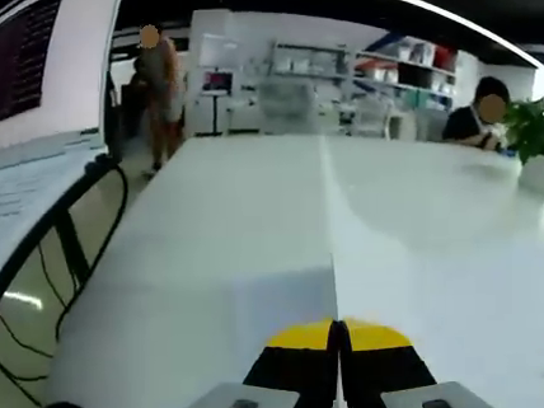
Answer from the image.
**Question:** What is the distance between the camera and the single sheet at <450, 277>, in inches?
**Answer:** about 10.7 inches

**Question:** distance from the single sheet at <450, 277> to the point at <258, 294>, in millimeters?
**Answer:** about 235 millimeters

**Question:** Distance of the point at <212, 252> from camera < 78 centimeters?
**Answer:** yes

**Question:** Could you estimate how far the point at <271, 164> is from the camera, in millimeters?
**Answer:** about 722 millimeters

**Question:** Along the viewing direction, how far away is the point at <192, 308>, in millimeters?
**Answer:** about 258 millimeters

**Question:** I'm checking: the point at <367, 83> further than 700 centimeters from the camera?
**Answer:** no

